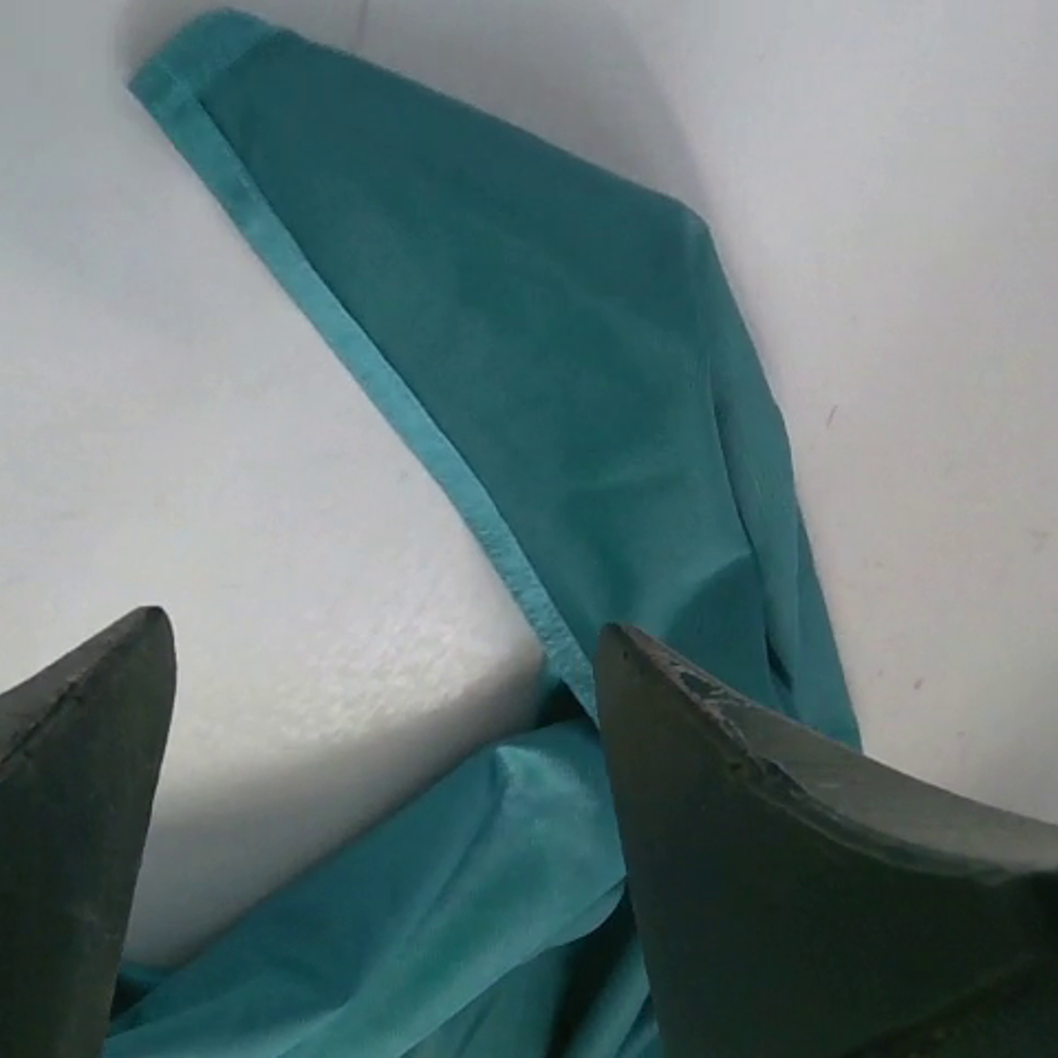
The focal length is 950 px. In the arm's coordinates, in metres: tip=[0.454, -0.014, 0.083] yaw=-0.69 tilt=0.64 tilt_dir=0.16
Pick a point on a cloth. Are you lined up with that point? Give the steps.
Cloth: pixel (505, 285)
Spot straight below the gripper: (243, 501)
Error right in the picture ≈ 0.051 m
Error up in the picture ≈ 0.045 m
Picture right, in the arm's axes = (cos(yaw), sin(yaw)) = (cos(-0.69), sin(-0.69)) = (0.771, -0.637)
Picture up, in the arm's axes = (-sin(yaw), cos(yaw)) = (0.637, 0.771)
Move = error right × picture right + error up × picture up = 0.051 × (0.771, -0.637) + 0.045 × (0.637, 0.771) = (0.068, 0.002) m
Goal = tip + move = (0.454, -0.014) + (0.068, 0.002) = (0.522, -0.012) m
Distance to move = √(0.068² + 0.002²) = 0.068 m
Lined up (within 0.02 m)? 0.068 ≥ 0.02, so no
